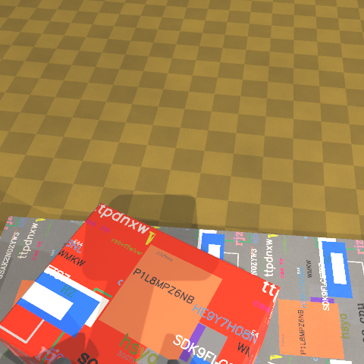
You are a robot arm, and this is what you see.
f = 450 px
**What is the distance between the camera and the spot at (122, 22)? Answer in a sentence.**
The z-distance from the camera to the spot at (122, 22) is 36.1 cm.

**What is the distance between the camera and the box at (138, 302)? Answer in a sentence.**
The z-distance from the camera to the box at (138, 302) is 14.2 cm.

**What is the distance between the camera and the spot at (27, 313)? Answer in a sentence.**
The z-distance from the camera to the spot at (27, 313) is 14.1 cm.

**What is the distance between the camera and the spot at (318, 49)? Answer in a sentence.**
The z-distance from the camera to the spot at (318, 49) is 33.2 cm.

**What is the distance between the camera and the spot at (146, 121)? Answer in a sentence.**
The z-distance from the camera to the spot at (146, 121) is 28.8 cm.

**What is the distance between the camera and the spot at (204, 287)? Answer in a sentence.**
The z-distance from the camera to the spot at (204, 287) is 14.4 cm.

